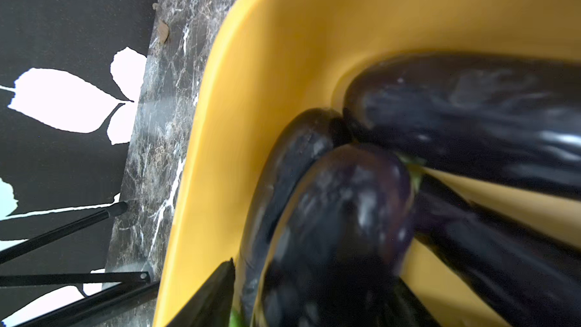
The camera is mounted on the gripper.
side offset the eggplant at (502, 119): right by 6 centimetres
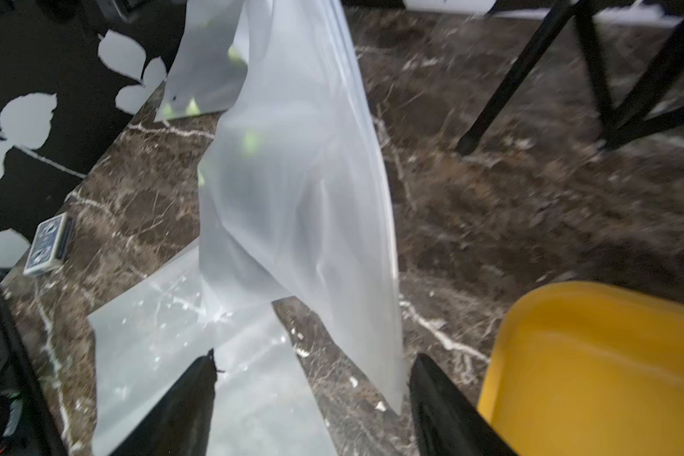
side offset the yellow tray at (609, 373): right by 22 centimetres
